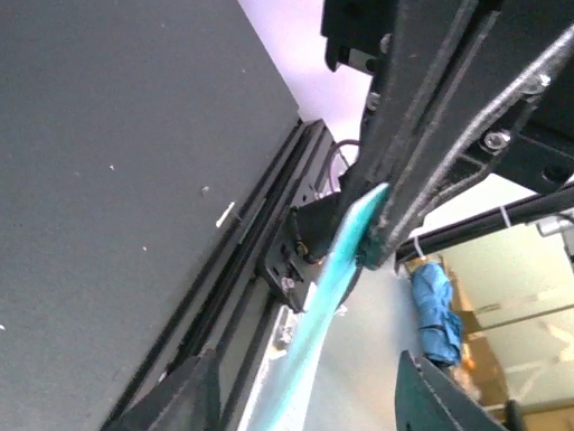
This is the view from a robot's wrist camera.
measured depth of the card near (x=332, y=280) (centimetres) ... 9.5
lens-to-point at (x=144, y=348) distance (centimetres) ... 27.7
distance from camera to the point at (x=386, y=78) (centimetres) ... 10.1
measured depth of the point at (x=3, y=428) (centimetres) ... 19.6
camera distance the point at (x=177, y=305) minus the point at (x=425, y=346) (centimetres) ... -44.7
